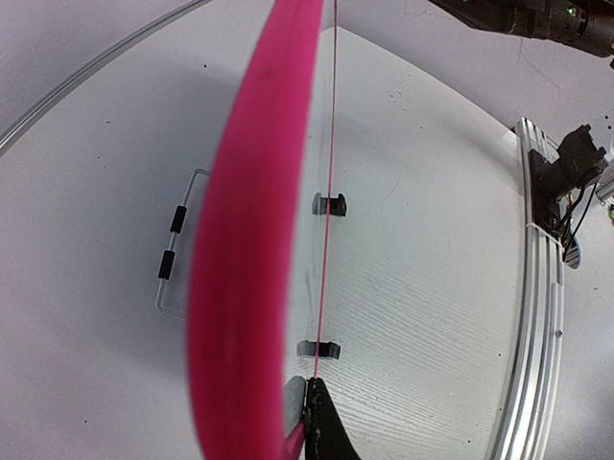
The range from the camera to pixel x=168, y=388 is 24.3 centimeters.
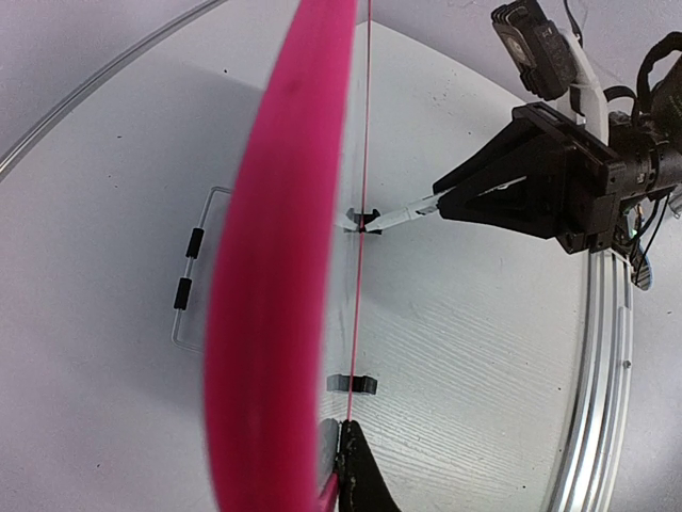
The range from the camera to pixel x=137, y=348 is 26.7 centimeters.
